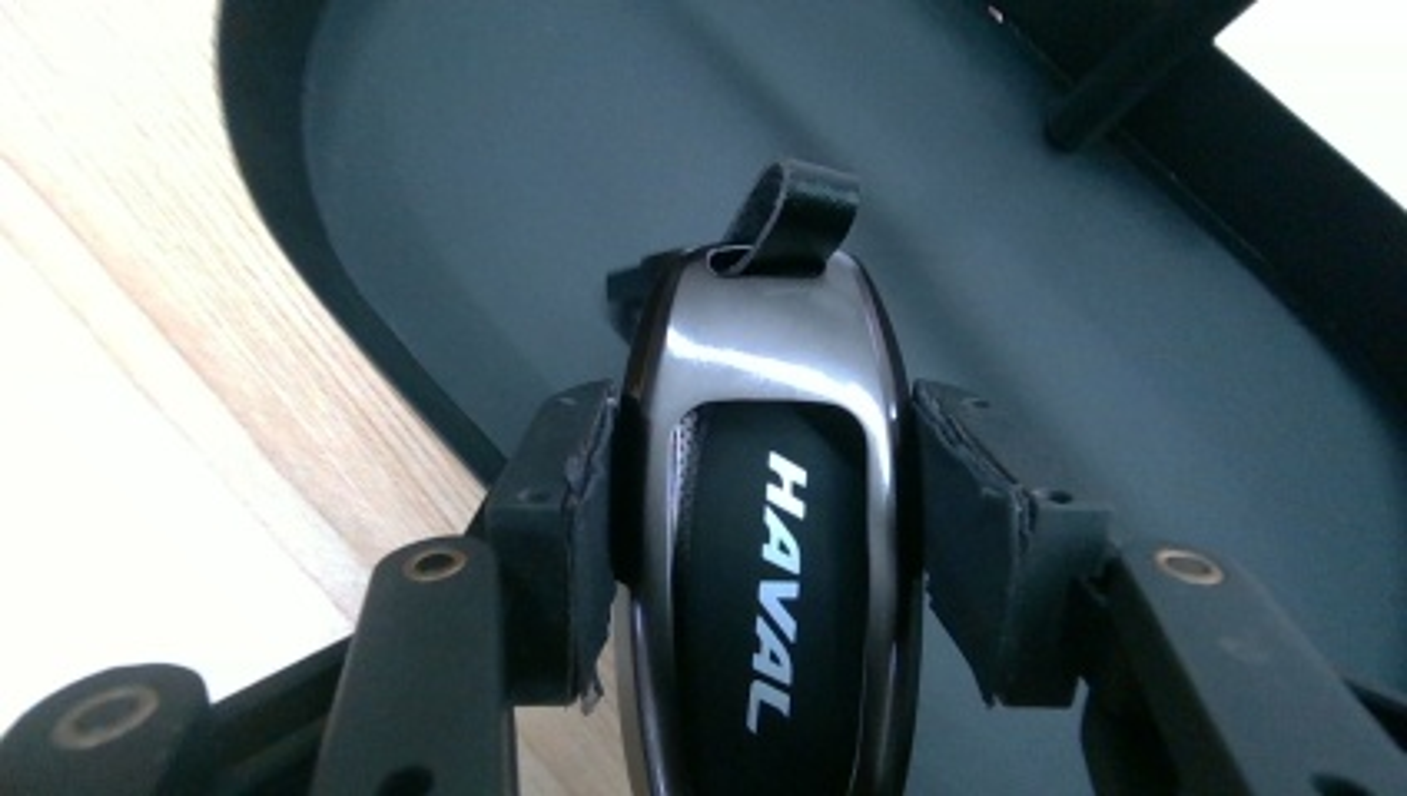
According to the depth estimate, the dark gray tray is 0.161 metres from the camera.
